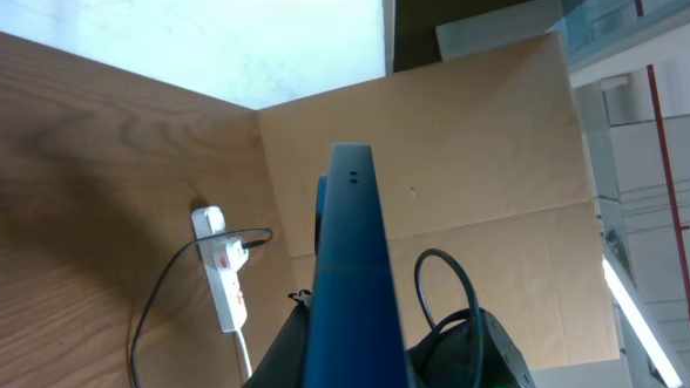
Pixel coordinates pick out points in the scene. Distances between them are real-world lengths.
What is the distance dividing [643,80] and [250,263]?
3.20 meters

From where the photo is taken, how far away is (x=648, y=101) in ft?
8.99

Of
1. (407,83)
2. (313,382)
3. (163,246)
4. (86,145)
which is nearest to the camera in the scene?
(313,382)

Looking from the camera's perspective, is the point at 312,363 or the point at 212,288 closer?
the point at 312,363

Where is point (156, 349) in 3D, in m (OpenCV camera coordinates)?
(-0.229, 0.189, 0.458)

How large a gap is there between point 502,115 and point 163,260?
2.544 ft

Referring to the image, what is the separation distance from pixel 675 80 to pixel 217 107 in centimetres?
317.8

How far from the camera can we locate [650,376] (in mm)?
2892

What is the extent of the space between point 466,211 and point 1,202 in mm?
858

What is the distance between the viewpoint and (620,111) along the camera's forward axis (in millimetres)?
2823

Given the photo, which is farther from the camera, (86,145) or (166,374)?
(166,374)

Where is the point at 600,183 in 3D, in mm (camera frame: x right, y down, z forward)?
(1983, -82, 2961)

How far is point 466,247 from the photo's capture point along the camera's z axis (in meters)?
0.95

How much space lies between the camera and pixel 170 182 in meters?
0.56

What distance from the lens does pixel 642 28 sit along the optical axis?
197.5 centimetres

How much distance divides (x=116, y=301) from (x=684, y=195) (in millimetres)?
3522

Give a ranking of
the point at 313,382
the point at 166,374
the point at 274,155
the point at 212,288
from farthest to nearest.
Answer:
the point at 274,155 > the point at 212,288 > the point at 166,374 > the point at 313,382

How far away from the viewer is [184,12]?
36.9 cm

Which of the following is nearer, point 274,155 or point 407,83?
point 407,83

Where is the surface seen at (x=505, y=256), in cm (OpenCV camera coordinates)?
(39.3, 15.3, 93.9)

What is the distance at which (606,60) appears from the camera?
2297 mm

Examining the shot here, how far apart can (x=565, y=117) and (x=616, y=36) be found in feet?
5.93

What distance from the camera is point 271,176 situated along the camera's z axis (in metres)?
1.01
